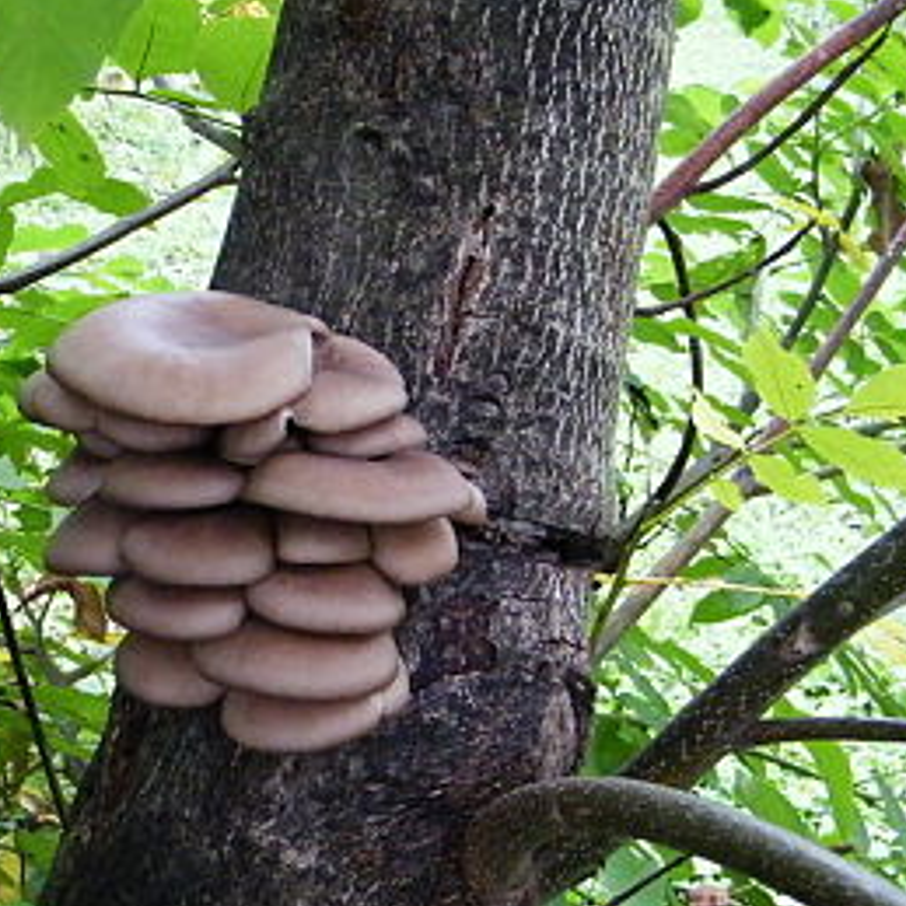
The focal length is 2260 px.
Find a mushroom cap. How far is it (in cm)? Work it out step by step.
Pixel: (190, 358)
Opposite edges: (50, 358), (313, 355)
Size in the image = sqrt((313 - 50)**2 + (358 - 355)**2) = 263 px
Physical size ~ 9.6 cm
Depth = focal length * physical size / size in the image = 2260 * 9.6 / 263 = 82.5 cm
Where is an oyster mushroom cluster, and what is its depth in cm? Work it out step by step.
Pixel: (246, 508)
Opposite edges: (127, 302), (372, 729)
Size in the image = sqrt((372 - 127)**2 + (729 - 302)**2) = 492 px
Physical size ~ 18.5 cm
Depth = focal length * physical size / size in the image = 2260 * 18.5 / 492 = 85.0 cm
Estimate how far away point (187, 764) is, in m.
0.909
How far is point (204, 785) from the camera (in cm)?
90.1
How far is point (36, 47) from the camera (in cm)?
69.5
